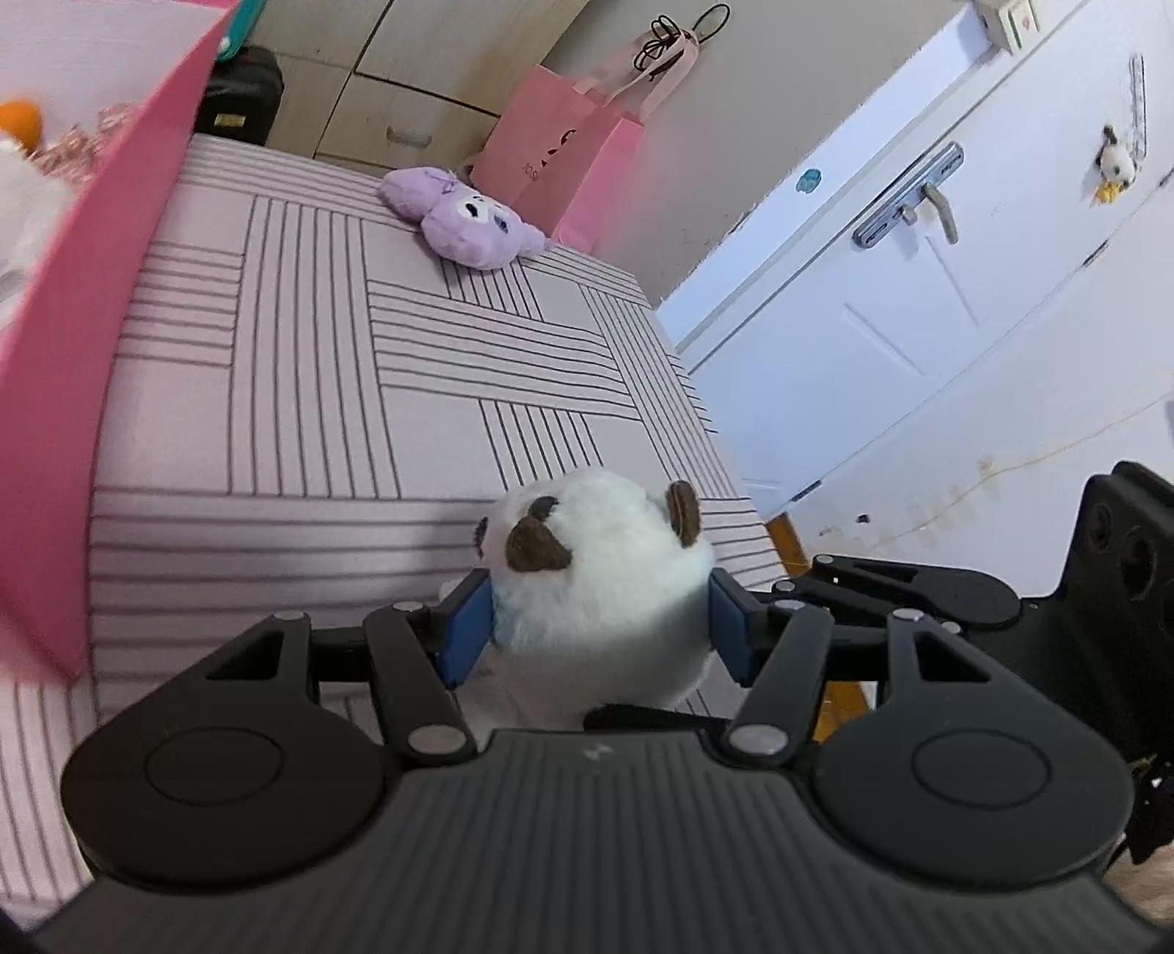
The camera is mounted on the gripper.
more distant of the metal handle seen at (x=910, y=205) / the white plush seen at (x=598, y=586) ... the metal handle
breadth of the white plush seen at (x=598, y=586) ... 2.1 in
